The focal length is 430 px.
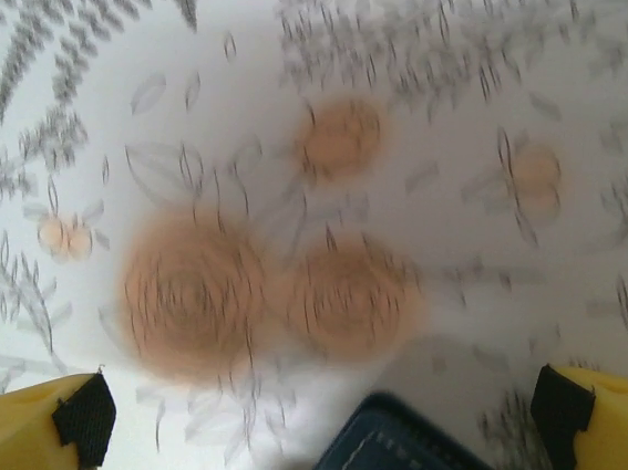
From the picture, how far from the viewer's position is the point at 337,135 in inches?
4.15

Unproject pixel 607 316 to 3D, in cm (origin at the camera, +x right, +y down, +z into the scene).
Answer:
(6.3, 1.8, 9.1)

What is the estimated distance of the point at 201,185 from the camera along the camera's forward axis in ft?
0.374

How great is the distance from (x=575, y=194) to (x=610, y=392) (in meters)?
0.041

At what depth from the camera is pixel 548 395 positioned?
90 millimetres

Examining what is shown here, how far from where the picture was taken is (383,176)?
0.103 metres

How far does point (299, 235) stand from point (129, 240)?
49 mm

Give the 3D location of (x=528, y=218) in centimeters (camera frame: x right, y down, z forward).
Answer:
(4.8, -0.4, 9.5)

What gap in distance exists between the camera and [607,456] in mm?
73

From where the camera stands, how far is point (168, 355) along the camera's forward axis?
116 mm

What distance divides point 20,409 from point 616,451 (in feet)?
0.328

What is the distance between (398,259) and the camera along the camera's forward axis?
4.01 inches

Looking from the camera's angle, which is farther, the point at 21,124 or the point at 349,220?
the point at 21,124

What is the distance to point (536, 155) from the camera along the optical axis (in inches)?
3.73

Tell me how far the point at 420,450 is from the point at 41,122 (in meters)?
0.135

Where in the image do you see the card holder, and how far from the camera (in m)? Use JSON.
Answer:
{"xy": [405, 457], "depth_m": 0.095}

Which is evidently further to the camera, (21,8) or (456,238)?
(21,8)
